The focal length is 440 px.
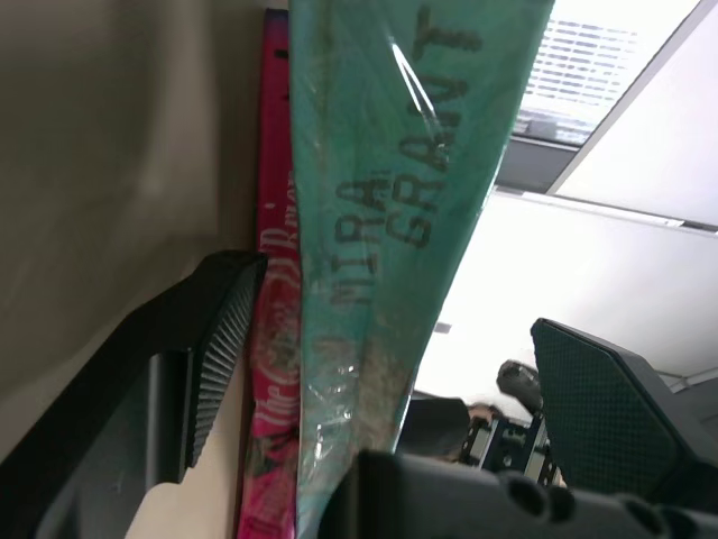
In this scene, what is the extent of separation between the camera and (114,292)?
0.260 ft

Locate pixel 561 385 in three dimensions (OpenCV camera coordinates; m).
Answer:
(0.043, 0.024, 0.093)

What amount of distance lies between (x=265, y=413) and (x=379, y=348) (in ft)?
0.186

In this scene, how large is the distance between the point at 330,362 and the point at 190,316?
0.044 meters

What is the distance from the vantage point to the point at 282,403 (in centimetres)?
13.4

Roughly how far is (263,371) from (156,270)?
0.183ft

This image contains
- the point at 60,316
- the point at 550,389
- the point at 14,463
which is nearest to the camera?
the point at 14,463

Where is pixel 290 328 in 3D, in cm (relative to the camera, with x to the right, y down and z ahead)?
(-1.9, 1.6, 12.2)

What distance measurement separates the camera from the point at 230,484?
0.163 metres

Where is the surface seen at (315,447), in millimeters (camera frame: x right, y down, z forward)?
(-12, 49, 123)

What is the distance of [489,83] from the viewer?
0.211ft

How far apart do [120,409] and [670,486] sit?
0.078 m

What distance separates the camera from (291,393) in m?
0.132

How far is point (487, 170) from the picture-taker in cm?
7.0

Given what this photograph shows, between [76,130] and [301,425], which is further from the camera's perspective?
[301,425]

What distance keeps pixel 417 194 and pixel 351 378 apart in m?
0.056

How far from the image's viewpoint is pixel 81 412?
0.054 m

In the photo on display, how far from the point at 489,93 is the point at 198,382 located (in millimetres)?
61

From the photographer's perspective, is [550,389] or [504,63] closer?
[504,63]

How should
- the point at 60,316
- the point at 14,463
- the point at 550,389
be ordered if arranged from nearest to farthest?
the point at 14,463 → the point at 60,316 → the point at 550,389

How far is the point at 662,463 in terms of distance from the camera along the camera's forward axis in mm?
67

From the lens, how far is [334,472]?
0.127 meters
